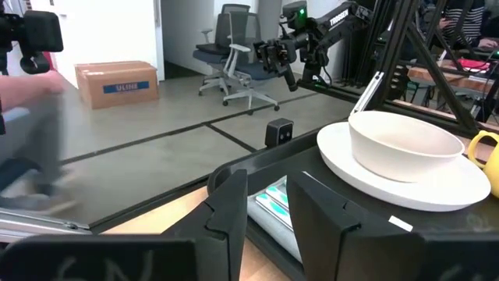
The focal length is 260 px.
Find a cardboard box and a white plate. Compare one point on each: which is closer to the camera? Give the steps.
Cardboard box: pixel (118, 83), depth ≈ 250.8 cm
White plate: pixel (458, 187), depth ≈ 36.9 cm
Depths: 36.9 < 250.8
Closer: white plate
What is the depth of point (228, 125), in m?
2.286
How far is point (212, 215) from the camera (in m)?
0.067
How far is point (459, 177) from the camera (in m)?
0.385
